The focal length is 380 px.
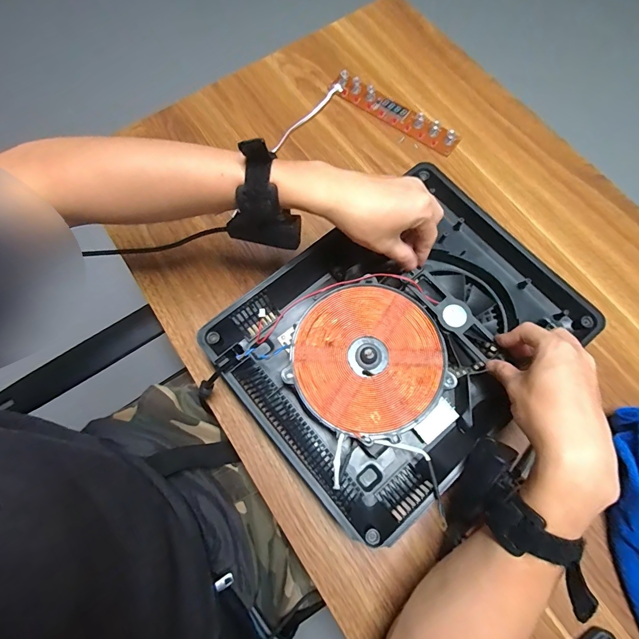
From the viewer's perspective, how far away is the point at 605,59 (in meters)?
1.83

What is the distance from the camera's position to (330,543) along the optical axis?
0.39 metres

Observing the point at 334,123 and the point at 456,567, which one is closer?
the point at 456,567

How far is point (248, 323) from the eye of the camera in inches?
16.66

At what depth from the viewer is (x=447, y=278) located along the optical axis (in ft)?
1.45

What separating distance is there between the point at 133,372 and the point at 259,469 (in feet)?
1.29

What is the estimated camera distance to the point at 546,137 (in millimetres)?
535

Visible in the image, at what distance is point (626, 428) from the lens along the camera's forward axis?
38.7cm

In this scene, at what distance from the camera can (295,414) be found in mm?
406

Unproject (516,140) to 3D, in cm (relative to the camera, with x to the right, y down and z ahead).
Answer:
(27.8, -25.3, 53.5)

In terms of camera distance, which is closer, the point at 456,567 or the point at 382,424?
the point at 456,567

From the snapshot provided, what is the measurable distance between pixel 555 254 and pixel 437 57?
352 millimetres

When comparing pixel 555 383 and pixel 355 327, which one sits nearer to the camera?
pixel 555 383

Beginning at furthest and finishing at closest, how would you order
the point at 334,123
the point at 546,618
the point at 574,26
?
the point at 574,26 → the point at 334,123 → the point at 546,618

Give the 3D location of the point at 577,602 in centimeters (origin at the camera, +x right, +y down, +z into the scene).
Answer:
(17.3, 18.9, 25.2)

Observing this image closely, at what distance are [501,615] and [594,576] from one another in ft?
0.56

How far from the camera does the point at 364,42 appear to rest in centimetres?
58.4

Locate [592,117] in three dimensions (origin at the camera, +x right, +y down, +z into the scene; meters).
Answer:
(1.338, -0.992, 1.854)

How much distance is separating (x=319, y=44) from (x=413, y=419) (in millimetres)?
577

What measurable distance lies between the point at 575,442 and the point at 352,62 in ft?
1.91

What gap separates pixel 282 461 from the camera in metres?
0.41

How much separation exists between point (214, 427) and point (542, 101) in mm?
2333

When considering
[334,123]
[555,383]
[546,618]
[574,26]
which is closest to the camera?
[555,383]
